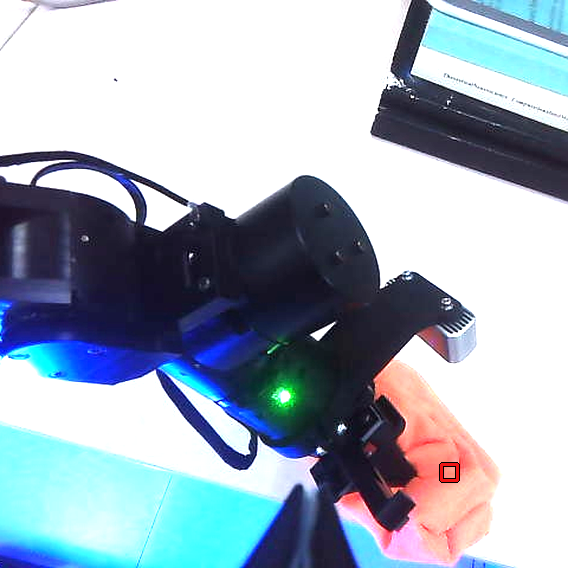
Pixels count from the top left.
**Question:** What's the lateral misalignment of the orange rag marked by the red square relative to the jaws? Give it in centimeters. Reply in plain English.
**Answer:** Just about 6 cm right.

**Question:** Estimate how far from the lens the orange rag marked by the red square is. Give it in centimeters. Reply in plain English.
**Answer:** Looks like 34 cm.

